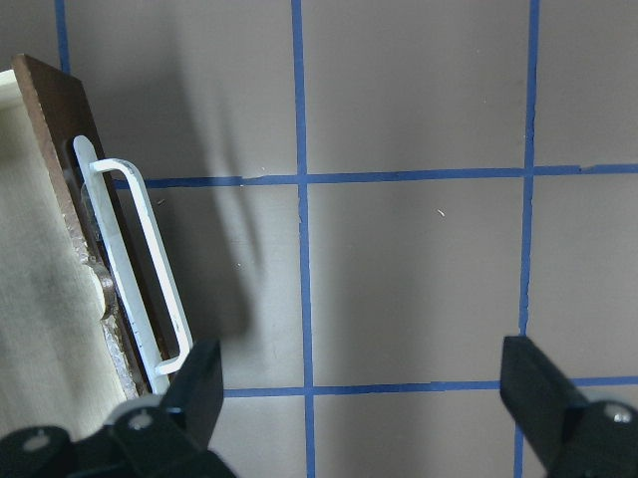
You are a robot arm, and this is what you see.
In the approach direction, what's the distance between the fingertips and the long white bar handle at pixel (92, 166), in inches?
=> 7.4
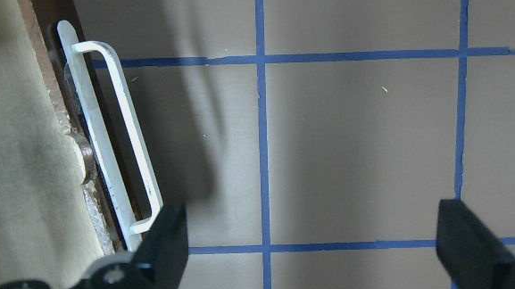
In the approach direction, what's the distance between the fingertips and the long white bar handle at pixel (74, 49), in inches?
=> 7.5
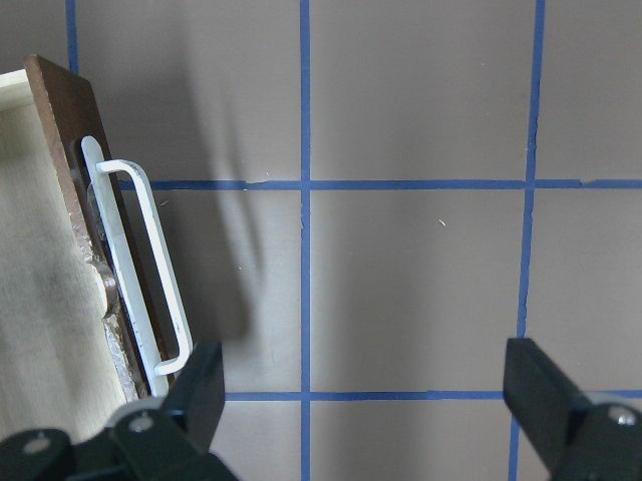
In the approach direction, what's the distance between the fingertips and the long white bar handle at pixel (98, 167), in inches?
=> 7.7
